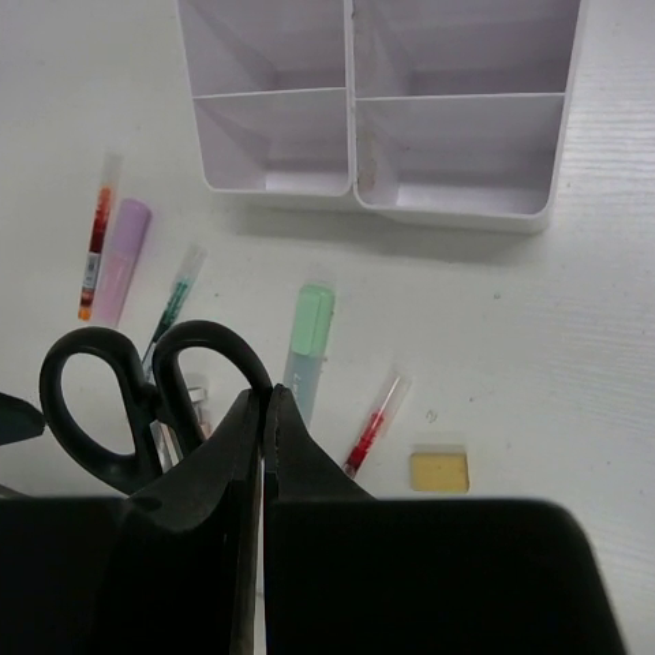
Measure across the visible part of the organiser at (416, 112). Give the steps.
Real size ~ 19.0 cm
Opposite edges: (195, 115), (566, 115)
Size in the image = 566 - 195 = 371 px
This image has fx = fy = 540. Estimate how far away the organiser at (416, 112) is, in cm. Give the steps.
Depth = focal length * real size / size in the image = 540 * 19.0 / 371 = 27.7 cm
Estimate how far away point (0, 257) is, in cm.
51.0
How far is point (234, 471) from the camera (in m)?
0.088
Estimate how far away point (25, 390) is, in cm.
50.3
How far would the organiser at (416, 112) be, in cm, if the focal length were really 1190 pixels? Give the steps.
Depth = focal length * real size / size in the image = 1190 * 19.0 / 371 = 60.9 cm
